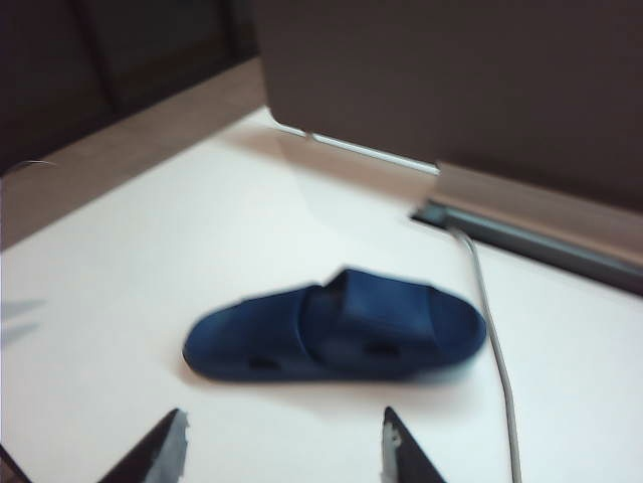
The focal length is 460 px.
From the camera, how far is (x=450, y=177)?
74.1 cm

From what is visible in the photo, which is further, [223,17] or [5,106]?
[223,17]

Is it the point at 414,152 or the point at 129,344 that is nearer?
the point at 129,344

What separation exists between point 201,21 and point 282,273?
10.485ft

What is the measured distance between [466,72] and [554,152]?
6.52 inches

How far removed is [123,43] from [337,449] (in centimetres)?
313.0

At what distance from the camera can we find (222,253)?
0.701 metres

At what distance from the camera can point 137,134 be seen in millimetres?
2877

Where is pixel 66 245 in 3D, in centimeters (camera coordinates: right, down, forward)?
(-42.7, 0.8, 75.3)

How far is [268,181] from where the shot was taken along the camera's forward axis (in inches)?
33.57

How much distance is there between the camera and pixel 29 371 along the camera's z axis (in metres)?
0.559

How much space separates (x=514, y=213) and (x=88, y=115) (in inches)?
115.07

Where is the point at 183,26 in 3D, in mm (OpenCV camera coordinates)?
(-998, -1478, 3186)

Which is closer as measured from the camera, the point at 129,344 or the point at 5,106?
the point at 129,344

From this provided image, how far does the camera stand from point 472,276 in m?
0.618

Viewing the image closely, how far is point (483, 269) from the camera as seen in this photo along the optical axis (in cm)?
62.6

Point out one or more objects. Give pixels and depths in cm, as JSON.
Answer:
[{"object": "slippers", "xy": [337, 327], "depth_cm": 44.5}]

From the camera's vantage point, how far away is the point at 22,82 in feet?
8.309
